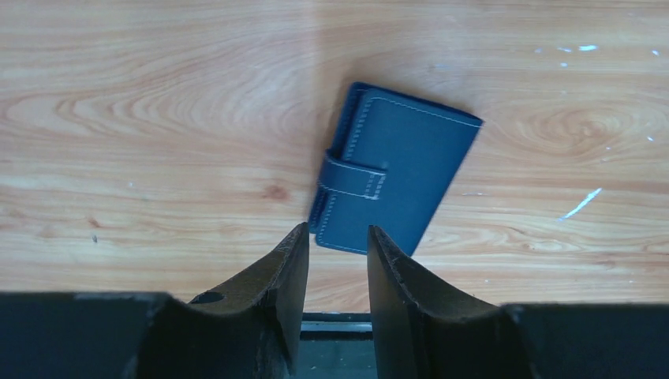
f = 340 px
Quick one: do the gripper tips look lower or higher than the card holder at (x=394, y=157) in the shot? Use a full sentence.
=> The gripper tips are lower in the shot.
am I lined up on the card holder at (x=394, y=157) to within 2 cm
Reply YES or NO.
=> NO
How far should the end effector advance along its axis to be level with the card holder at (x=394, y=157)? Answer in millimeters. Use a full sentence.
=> Looking down the gripper's axis, the fingertips are behind the card holder at (x=394, y=157) by 55 mm.
